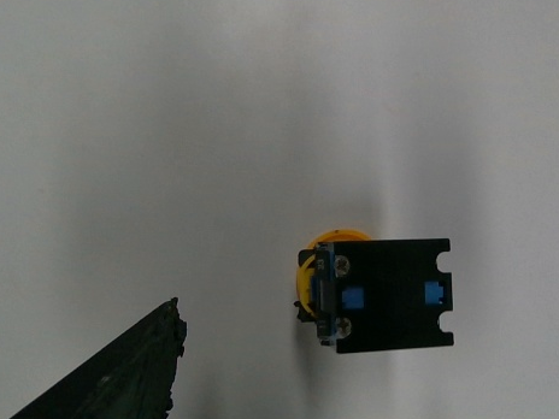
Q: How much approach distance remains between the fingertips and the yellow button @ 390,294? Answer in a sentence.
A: Moving straight along its axis, the tool tip reaches the level of the yellow button @ 390,294 after 0.020 meters.
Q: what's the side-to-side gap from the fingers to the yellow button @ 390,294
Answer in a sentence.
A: The left-right offset of the yellow button @ 390,294 with respect to the end effector is 0.006 meters to the right.
